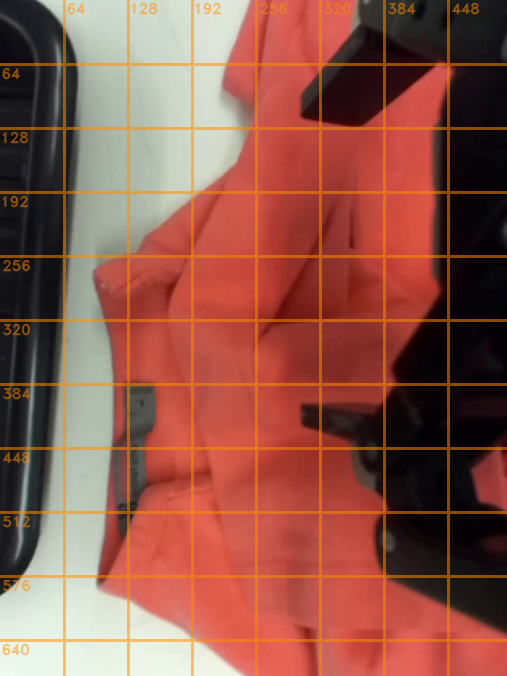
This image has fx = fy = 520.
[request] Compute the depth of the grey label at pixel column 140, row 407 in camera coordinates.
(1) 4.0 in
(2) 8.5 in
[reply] 2
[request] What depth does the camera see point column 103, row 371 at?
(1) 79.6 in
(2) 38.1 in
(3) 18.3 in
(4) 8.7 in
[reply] 4
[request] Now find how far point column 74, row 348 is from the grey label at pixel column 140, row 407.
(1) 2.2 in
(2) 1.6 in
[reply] 2
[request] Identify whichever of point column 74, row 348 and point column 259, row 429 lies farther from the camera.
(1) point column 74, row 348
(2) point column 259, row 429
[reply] 1
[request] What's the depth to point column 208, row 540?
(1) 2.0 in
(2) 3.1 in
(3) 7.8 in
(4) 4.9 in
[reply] 3
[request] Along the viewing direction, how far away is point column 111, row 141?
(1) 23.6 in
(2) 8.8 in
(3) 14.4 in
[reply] 2
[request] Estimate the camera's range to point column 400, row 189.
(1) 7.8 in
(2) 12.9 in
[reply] 1
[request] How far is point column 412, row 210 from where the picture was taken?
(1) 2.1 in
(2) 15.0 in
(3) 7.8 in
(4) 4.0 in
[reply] 3
